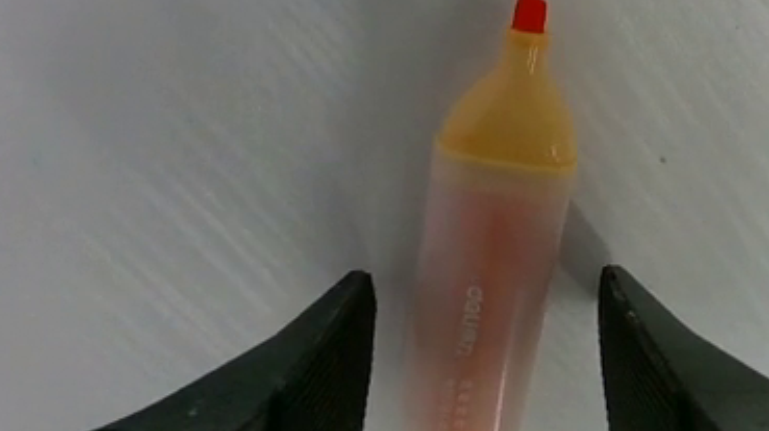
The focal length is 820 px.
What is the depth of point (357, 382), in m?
0.130
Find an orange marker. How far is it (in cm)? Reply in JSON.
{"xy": [503, 167], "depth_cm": 13.3}
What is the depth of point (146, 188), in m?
0.148
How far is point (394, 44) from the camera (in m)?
0.135
